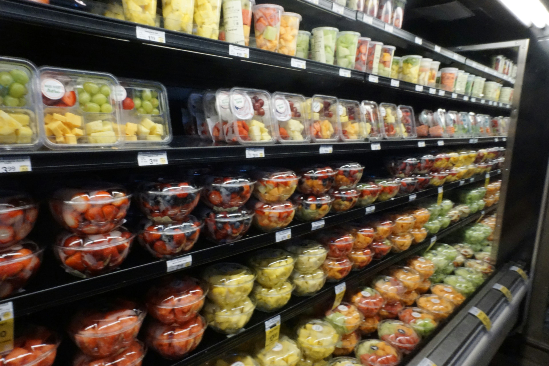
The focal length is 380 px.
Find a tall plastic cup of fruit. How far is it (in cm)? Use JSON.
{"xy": [267, 26], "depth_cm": 104.4}
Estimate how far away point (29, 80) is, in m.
0.72
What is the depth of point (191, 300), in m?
0.95
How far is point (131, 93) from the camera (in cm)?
91.1
